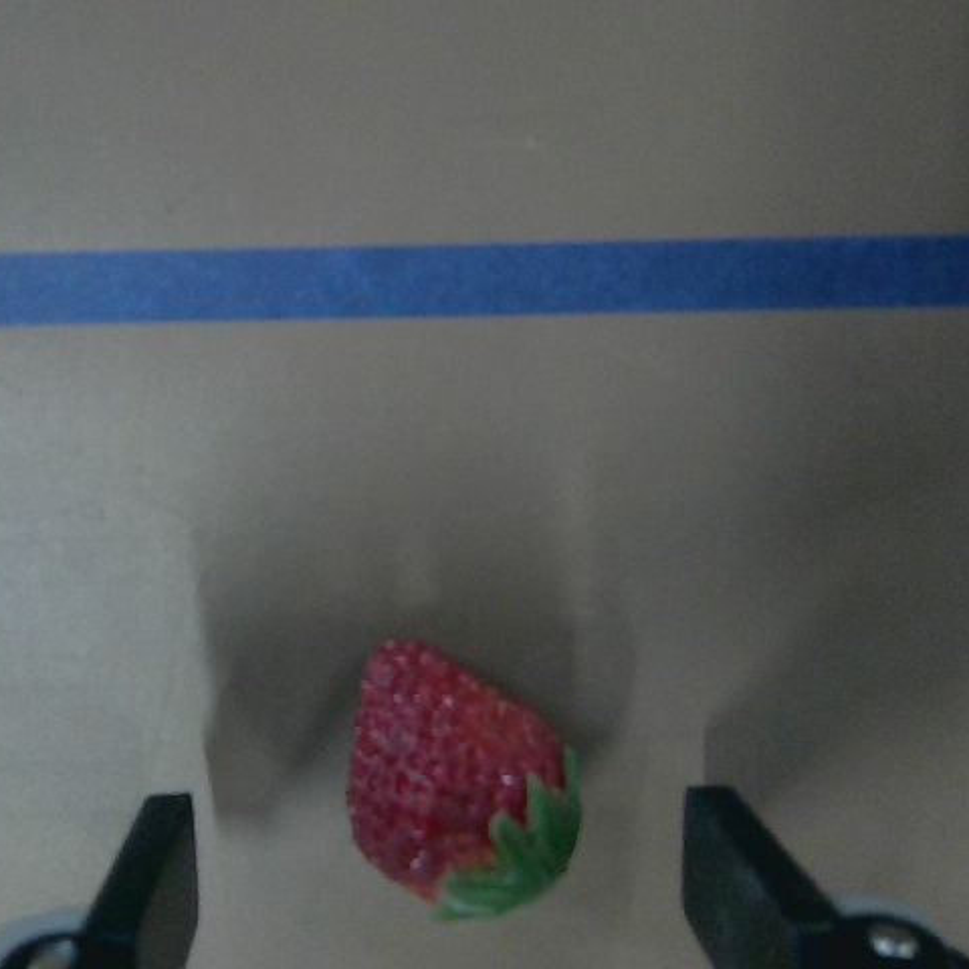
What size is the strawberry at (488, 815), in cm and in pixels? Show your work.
Physical size ≈ 3.5 cm
Opposite edges: (353, 727), (566, 866)
Size in the image = sqrt((566 - 353)^2 + (866 - 727)^2) = 254 px
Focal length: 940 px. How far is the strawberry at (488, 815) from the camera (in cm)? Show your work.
Depth = focal length * physical size / size in the image = 940 * 3.5 / 254 = 13.0 cm
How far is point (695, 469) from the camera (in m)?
0.140
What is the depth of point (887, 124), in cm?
12.7
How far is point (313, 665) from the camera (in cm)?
14.9
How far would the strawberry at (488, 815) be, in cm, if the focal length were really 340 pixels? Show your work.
Depth = focal length * physical size / size in the image = 340 * 3.5 / 254 = 4.7 cm
